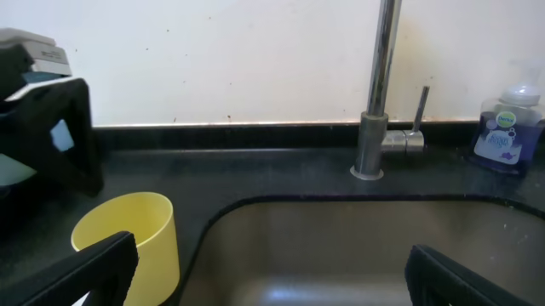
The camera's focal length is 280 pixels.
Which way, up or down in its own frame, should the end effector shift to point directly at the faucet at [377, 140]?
down

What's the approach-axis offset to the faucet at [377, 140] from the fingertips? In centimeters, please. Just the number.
26.9

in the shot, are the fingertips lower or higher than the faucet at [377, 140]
Lower

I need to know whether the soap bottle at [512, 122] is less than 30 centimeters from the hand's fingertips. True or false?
False

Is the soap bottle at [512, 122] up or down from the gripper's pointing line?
down

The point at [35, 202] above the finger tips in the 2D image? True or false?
True

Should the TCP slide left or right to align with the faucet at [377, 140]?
right

